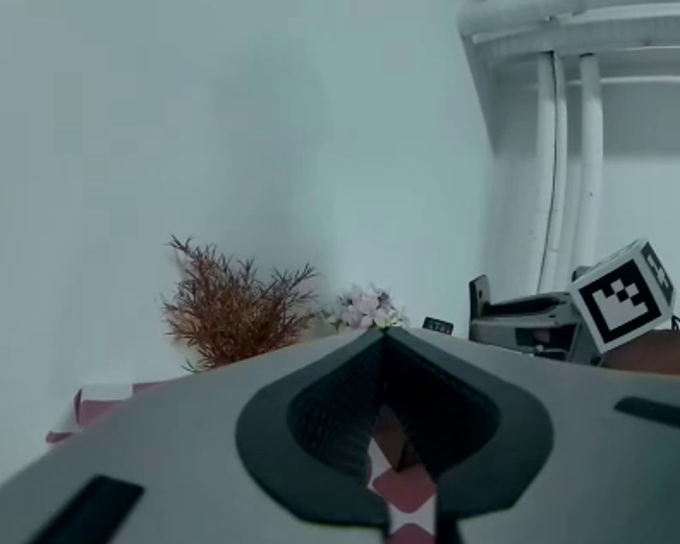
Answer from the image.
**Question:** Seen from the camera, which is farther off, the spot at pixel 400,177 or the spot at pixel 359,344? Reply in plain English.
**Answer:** It would be the spot at pixel 400,177.

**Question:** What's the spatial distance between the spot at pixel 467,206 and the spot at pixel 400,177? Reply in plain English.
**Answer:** Estimated: 49.1 cm.

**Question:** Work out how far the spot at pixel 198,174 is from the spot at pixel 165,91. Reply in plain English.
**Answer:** roughly 14.3 cm

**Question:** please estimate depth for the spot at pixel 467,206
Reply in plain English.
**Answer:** 100.1 cm, roughly.

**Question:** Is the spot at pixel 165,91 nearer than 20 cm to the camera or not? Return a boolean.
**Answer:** False

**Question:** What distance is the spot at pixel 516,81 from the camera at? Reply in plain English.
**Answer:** Maybe 95.6 cm.

